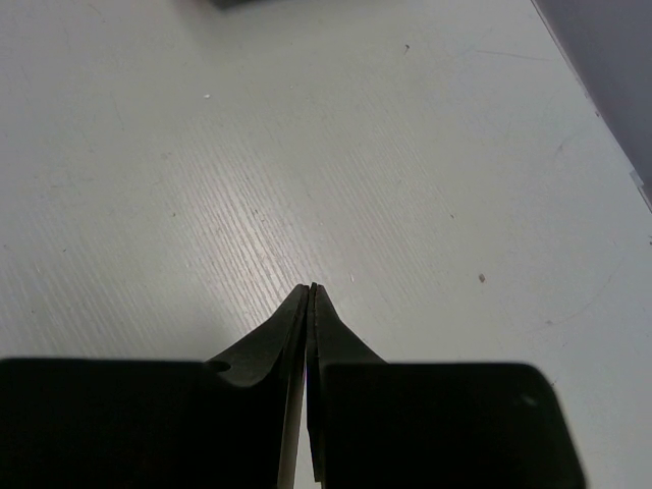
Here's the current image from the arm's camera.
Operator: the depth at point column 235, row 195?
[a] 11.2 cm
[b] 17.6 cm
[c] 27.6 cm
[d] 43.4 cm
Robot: [c] 27.6 cm
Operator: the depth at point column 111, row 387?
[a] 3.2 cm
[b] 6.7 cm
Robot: [a] 3.2 cm
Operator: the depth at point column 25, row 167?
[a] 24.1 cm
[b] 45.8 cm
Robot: [a] 24.1 cm
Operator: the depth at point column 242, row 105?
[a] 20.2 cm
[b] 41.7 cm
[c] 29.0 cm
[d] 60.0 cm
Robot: [c] 29.0 cm
